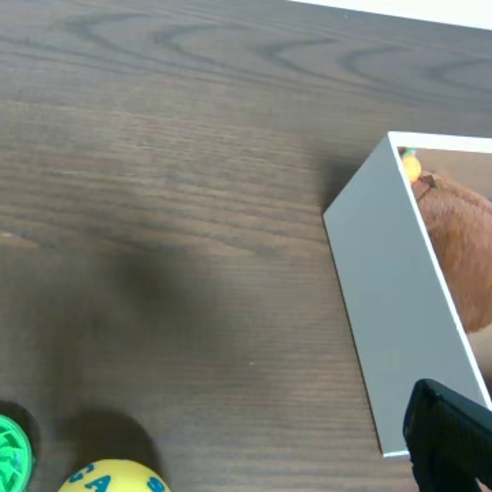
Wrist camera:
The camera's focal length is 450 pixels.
(1) After spinning the image half a turn, is the yellow ball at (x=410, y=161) on the right-hand side?
[A] yes [B] no
Solution: B
(2) Would a small pan to the left move the brown plush closer to the edge of the picture?
[A] yes [B] no
Solution: A
(3) If each object's y is its pixel distance from the top edge of the image, which is farther from zero, the yellow ball or the brown plush?
[A] the brown plush [B] the yellow ball
Solution: A
